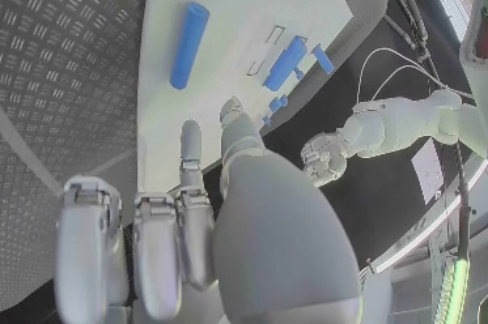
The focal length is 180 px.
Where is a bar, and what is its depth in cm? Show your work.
Pixel: (189, 43)
Endpoints: (177, 89), (198, 4)
Apparent span = √((198 − 177)² + (89 − 4)²) = 88 px
True span ≈ 5.2 cm
Depth = focal length × true span / apparent span = 180 × 5.2 / 88 = 10.6 cm
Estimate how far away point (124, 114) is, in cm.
13.3
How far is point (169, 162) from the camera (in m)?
0.264
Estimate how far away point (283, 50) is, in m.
0.175
